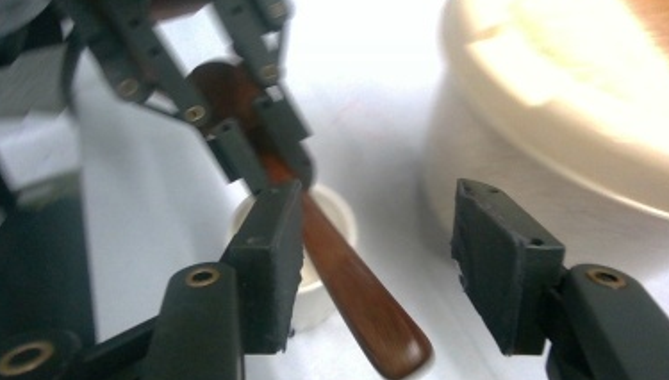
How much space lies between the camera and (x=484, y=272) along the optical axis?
8.3cm

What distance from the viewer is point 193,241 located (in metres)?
0.261

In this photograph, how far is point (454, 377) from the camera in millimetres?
221

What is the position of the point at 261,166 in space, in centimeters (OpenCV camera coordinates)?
(-2.7, -0.9, 14.4)

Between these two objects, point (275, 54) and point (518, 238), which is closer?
point (518, 238)

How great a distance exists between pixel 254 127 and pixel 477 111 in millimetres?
103

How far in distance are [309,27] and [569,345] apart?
40.0 cm

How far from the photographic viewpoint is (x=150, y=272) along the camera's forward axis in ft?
0.813

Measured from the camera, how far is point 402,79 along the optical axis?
371mm

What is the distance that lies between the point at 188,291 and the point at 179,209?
0.746ft

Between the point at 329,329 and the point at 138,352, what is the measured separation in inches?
7.16

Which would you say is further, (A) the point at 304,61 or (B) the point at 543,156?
(A) the point at 304,61

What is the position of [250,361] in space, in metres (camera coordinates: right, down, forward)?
(-0.047, 0.097, 0.221)

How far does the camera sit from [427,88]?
14.39 inches

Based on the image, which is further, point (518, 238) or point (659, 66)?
point (659, 66)

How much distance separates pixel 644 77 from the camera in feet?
0.620

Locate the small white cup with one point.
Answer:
(336,216)

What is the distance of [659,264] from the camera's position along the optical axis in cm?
18.3
